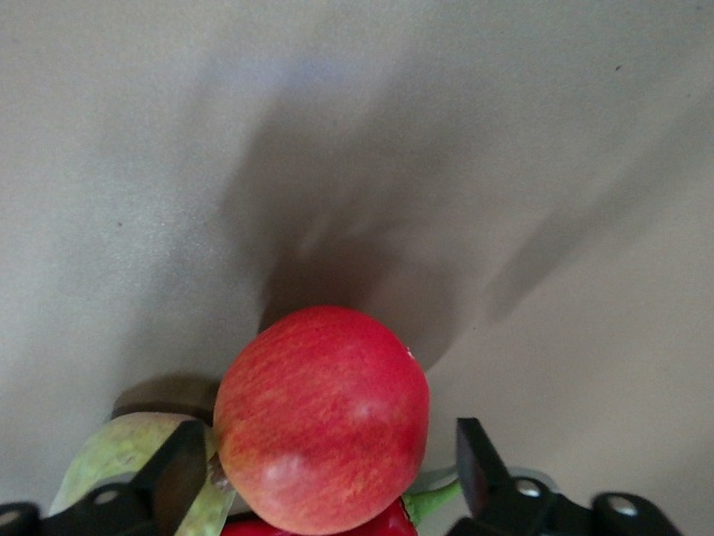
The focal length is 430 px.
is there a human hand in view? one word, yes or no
No
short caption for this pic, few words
Red apple resting against other produce
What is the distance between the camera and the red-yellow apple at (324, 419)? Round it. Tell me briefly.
13 cm.
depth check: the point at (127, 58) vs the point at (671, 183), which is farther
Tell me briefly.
The point at (671, 183), I'd say.
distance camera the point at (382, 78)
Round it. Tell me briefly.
The point at (382, 78) sits about 14 cm away.
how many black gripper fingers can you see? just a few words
Two fingers
